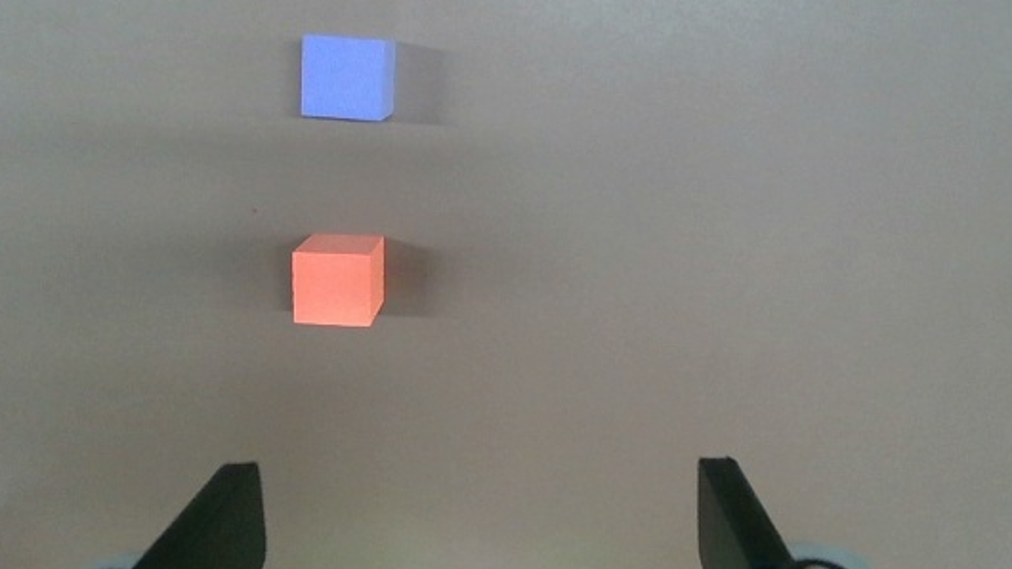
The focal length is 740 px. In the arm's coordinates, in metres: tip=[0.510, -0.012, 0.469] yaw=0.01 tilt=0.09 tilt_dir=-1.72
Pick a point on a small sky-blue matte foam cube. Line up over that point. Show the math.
Small sky-blue matte foam cube: at (344, 71)
Spot straight below the gripper: (519, 160)
Offset right in the picture ≈ -0.125 m
Offset up in the picture ≈ 0.077 m
Picture right, in the arm's axes = (cos(yaw), sin(yaw)) = (cos(0.01), sin(0.01)) = (1.000, 0.010)
Picture up, in the arm's axes = (-sin(yaw), cos(yaw)) = (-0.010, 1.000)
Move = offset right × picture right + offset up × picture up = -0.125 × (1.000, 0.010) + 0.077 × (-0.010, 1.000) = (-0.126, 0.076) m
Goal = tip + move = (0.510, -0.012) + (-0.126, 0.076) = (0.384, 0.064) m
Distance to move = √((-0.126)² + 0.076²) = 0.147 m
Lined up to begin with (within 0.02 m)? 0.147 ≥ 0.02, so no
